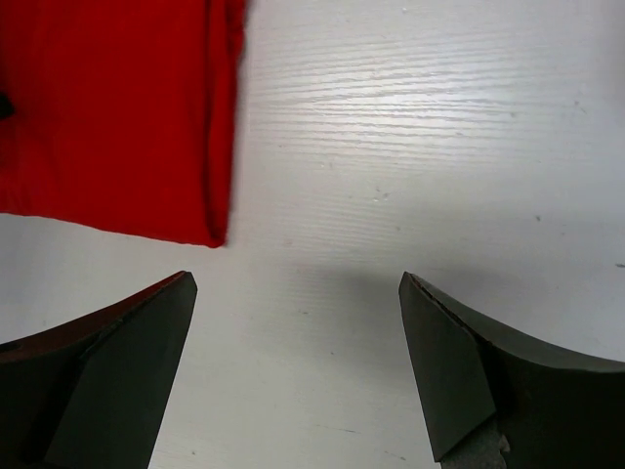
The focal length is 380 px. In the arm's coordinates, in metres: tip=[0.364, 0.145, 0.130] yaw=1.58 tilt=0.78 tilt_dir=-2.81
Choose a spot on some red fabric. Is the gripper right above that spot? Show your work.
Red fabric: at (120, 87)
Going straight down, the gripper lands at: (356, 239)
Offset right in the picture ≈ -0.175 m
Offset up in the picture ≈ 0.107 m
Picture right, in the arm's axes = (cos(yaw), sin(yaw)) = (cos(1.58), sin(1.58)) = (-0.009, 1.000)
Picture up, in the arm's axes = (-sin(yaw), cos(yaw)) = (-1.000, -0.009)
Move = offset right × picture right + offset up × picture up = -0.175 × (-0.009, 1.000) + 0.107 × (-1.000, -0.009) = (-0.105, -0.176) m
Goal = tip + move = (0.364, 0.145) + (-0.105, -0.176) = (0.259, -0.031) m
Length of the move = √((-0.105)² + (-0.176)²) = 0.205 m
Lined up (within 0.02 m)? 0.205 ≥ 0.02, so no
